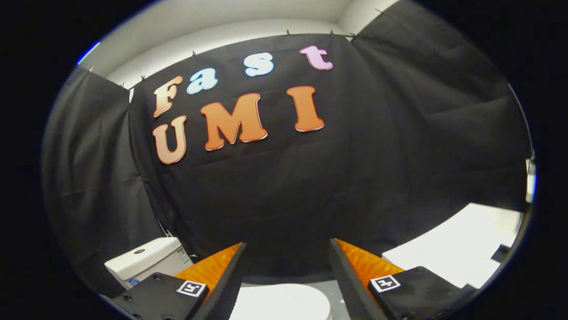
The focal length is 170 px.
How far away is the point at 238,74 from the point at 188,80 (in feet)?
1.452

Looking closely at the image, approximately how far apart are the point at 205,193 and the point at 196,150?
0.329 m

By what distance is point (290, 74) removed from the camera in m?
1.054

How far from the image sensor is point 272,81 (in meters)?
1.047

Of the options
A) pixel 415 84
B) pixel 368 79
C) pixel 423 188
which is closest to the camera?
pixel 415 84

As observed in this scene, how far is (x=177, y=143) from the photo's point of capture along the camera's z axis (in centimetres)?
102.6

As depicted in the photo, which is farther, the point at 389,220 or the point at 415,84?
the point at 389,220

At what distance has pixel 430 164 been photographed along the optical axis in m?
0.744

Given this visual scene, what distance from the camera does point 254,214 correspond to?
992 millimetres

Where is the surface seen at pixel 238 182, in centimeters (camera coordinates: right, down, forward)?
(-27.8, 15.2, 100.0)

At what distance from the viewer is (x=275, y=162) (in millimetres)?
1003

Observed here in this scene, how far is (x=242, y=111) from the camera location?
1.028 meters

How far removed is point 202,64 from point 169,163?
37.53 inches

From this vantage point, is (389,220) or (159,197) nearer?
(389,220)

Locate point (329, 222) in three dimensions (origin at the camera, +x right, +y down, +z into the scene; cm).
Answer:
(28.0, 43.7, 95.7)

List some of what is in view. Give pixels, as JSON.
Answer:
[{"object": "cistern", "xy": [144, 260]}, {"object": "white toilet lid", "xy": [277, 310]}]

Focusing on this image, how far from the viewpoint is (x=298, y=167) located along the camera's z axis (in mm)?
990

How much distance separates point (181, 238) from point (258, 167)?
95.2 centimetres
